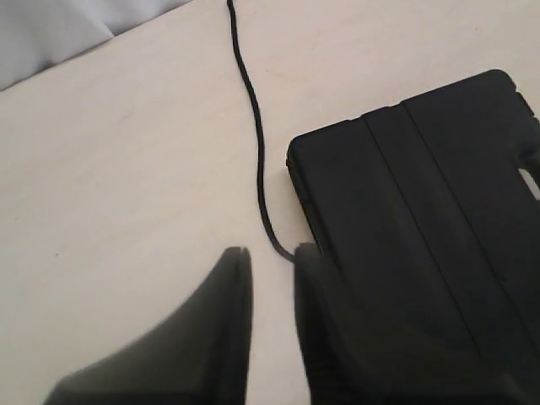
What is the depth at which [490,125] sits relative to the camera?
36.3 centimetres

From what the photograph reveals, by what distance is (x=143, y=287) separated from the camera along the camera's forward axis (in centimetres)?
40.8

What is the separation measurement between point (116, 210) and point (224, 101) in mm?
171

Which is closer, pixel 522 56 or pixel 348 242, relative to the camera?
pixel 348 242

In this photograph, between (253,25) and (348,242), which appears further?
(253,25)

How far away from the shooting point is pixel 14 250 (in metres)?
0.440

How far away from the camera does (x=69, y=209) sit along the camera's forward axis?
451 mm

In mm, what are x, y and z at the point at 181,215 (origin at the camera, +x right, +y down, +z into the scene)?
(-90, 33, 434)

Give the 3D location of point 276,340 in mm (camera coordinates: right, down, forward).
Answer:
(7, 141, 374)

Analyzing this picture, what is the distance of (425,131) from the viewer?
36.6cm

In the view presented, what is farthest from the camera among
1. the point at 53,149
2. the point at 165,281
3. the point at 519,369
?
the point at 53,149

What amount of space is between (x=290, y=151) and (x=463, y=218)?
0.506 feet

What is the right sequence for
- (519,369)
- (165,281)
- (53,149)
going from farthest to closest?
1. (53,149)
2. (165,281)
3. (519,369)

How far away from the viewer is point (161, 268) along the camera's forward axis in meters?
0.414

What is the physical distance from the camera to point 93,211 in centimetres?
44.7

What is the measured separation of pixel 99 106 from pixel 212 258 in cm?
24.0

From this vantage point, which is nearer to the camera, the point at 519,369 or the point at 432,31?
the point at 519,369

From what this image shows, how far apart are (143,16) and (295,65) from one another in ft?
0.696

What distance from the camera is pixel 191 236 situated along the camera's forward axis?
0.423 m

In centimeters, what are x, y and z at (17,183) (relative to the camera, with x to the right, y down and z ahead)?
(-28.3, 0.0, 47.2)

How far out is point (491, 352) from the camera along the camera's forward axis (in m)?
0.295

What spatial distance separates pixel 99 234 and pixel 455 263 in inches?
13.37

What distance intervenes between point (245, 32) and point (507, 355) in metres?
0.432
